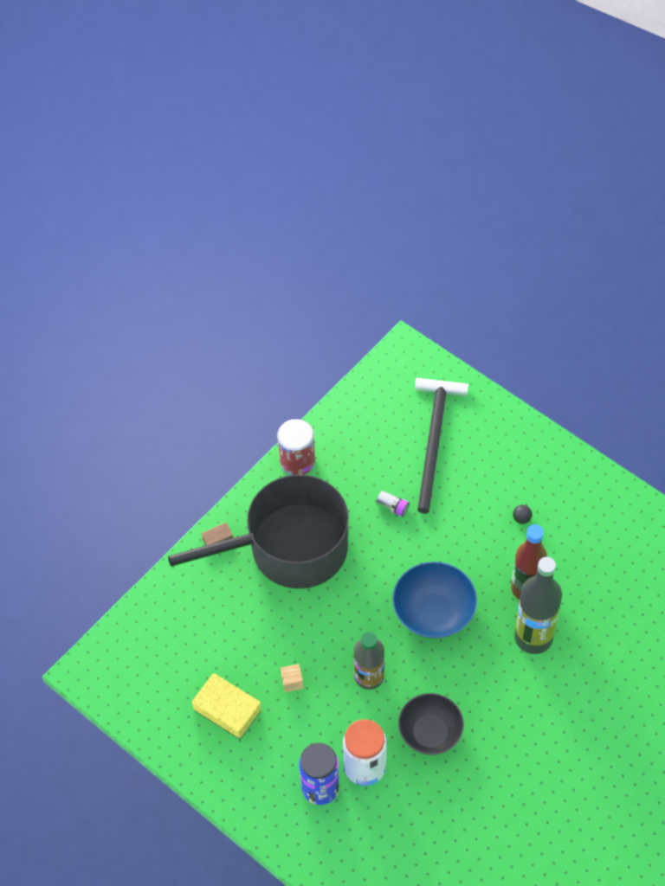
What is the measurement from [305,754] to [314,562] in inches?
16.08

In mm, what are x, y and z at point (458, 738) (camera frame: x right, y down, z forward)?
(234, 549, 3142)

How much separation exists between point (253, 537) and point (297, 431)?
0.852 feet

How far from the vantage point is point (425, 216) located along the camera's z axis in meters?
4.872

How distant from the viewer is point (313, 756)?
302.3 cm

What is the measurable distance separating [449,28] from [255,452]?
1.642 m

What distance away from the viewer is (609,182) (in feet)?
16.157

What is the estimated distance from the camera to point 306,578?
332.2 centimetres

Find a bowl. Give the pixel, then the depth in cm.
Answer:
(435,600), 333.7 cm

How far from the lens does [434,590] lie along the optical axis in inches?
131.76

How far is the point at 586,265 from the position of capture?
4766 mm

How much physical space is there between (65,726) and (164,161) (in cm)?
178.8

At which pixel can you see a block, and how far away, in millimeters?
[292, 677], 3222 millimeters

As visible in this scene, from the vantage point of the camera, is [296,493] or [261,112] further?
[261,112]

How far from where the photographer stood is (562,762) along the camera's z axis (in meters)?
3.158

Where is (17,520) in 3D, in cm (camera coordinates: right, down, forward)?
(-81.3, 20.0, 437.1)

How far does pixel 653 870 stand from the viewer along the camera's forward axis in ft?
9.994

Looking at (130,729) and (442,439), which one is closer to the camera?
(130,729)

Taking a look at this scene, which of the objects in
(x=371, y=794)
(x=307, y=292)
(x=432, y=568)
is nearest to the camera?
(x=371, y=794)
